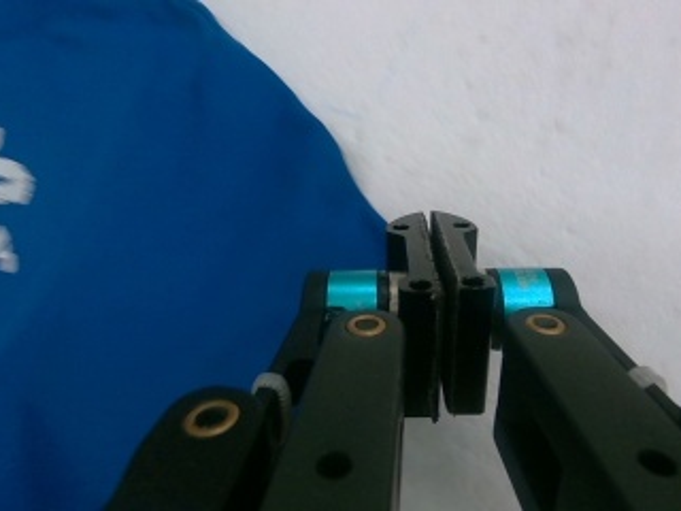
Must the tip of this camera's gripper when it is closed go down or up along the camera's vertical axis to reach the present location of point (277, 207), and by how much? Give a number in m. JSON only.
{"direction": "up", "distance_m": 0.020}

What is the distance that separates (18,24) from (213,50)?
0.098 metres

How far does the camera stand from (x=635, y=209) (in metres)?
0.119

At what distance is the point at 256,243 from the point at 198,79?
0.070 m

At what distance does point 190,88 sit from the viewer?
0.164m

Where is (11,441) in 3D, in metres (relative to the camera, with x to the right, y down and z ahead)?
(-0.084, 0.048, 0.126)

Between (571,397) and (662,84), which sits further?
(662,84)

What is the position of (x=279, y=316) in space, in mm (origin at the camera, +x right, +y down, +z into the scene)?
(-14, 14, 112)

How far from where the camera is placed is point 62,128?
173 millimetres

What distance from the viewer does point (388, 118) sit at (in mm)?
149

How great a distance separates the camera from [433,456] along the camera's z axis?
0.347 ft

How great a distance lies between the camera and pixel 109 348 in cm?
13.1

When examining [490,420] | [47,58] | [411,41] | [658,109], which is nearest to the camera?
[490,420]

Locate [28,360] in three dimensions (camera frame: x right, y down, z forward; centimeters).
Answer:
(-8.5, 2.9, 13.4)

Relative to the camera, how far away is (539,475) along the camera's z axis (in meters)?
0.065

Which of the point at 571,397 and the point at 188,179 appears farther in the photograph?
the point at 188,179

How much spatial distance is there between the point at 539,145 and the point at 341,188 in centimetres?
6.0

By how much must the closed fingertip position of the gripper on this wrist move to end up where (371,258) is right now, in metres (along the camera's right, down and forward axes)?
(-0.011, -0.006, 0.005)

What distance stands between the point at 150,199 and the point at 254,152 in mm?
36

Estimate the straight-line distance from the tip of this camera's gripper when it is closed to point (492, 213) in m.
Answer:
0.034

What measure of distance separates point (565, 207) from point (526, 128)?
0.029 m

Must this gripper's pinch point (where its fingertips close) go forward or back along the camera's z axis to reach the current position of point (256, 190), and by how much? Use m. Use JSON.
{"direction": "forward", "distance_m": 0.030}

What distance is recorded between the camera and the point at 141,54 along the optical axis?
17.9 cm

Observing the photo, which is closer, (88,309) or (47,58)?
(88,309)

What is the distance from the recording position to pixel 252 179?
0.143 m

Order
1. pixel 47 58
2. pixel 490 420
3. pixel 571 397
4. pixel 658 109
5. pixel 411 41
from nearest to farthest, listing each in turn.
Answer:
1. pixel 571 397
2. pixel 490 420
3. pixel 658 109
4. pixel 411 41
5. pixel 47 58

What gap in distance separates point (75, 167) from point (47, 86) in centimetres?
4.6
